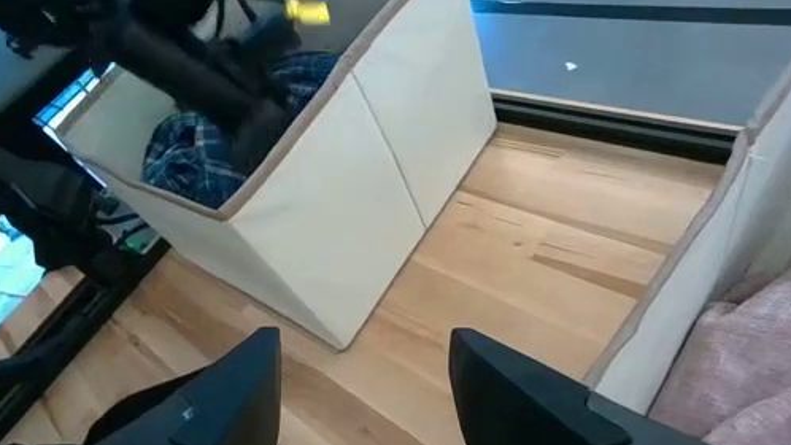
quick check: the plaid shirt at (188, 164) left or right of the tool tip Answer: left
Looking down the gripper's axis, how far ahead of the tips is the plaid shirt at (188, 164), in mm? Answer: approximately 386 mm
